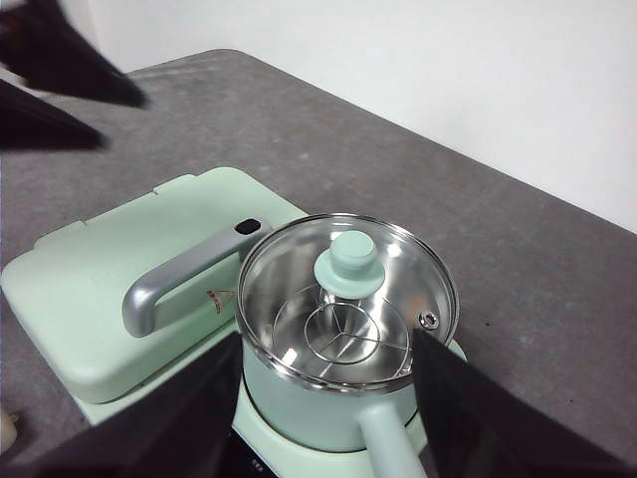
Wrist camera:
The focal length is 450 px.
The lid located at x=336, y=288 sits 174 millimetres from the gripper's fingertips.
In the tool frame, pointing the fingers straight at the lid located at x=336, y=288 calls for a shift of 6 millimetres right and 67 millimetres down.
